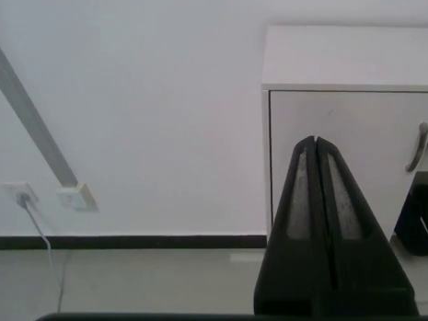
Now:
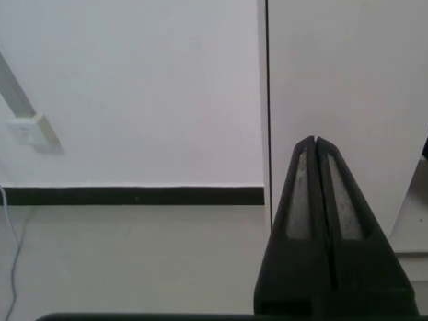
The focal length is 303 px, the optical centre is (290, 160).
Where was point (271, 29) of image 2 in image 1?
[276, 182]
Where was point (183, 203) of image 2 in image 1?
[198, 247]
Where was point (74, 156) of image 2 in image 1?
[107, 213]
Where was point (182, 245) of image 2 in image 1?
[199, 286]
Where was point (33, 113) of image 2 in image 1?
[76, 183]
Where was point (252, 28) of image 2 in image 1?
[259, 125]
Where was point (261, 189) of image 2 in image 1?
[265, 236]
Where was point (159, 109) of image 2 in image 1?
[181, 180]
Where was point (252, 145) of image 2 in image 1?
[258, 204]
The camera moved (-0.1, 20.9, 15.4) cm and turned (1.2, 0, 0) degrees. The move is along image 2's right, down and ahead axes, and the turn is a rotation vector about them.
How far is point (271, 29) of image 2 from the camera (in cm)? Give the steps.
In image 1: (276, 182)
Lens distortion: small
Without the rotation = (276, 182) rotated by (-1.2, 0, 0) degrees = (276, 188)
Disparity in y = 188 - 29 = 159 px
Pixels from centre = 188 - 160 = 28 px
Depth = (focal length · move down - pixels from centre · move ahead) / disparity = (303 · 20.9 - 28 · 15.4) / 159 = (6332.7 - 431.2) / 159 = 5901.5 / 159 = 37.1 cm
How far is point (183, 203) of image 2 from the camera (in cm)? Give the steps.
In image 1: (198, 247)
Lens distortion: small
Without the rotation = (198, 247) rotated by (-1.2, 0, 0) degrees = (197, 254)
Disparity in y = 254 - 203 = 51 px
Pixels from centre = 254 - 160 = 94 px
Depth = (focal length · move down - pixels from centre · move ahead) / disparity = (303 · 20.9 - 94 · 15.4) / 51 = (6332.7 - 1447.6) / 51 = 4885.1 / 51 = 95.8 cm
